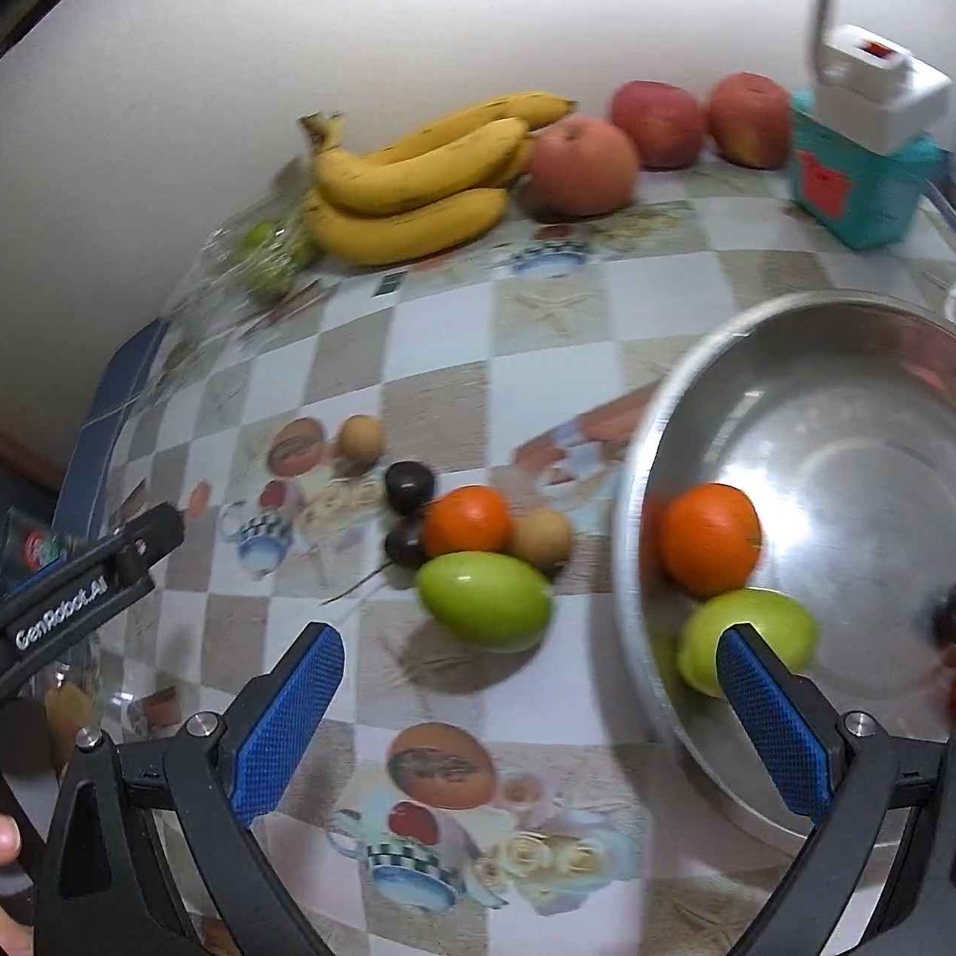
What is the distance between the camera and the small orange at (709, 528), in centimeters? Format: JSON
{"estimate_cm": 14.4}
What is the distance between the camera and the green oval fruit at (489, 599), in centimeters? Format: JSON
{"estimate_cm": 14.8}
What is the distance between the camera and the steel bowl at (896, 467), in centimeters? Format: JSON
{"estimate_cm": 15.8}
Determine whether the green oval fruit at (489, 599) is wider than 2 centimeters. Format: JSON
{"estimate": true}
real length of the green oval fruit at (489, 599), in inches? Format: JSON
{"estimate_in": 1.9}
